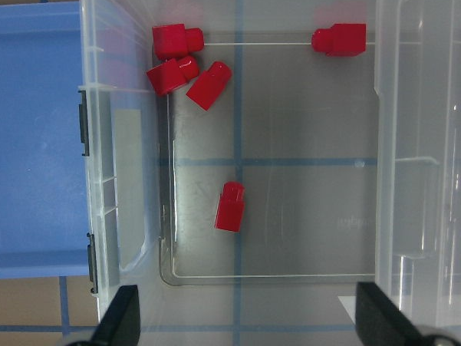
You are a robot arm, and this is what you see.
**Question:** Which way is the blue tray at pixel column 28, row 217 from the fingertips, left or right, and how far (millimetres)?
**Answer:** left by 264

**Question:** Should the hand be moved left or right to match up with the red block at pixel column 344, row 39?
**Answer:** right

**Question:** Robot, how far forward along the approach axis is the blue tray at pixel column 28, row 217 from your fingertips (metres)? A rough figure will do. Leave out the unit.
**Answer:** 0.30

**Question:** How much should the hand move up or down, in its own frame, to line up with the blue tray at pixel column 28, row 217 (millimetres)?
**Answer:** down by 49

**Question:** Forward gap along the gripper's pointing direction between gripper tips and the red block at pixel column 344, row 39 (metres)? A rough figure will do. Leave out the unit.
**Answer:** 0.27

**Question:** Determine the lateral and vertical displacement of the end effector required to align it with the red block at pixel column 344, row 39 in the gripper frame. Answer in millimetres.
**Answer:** right by 131 and up by 171

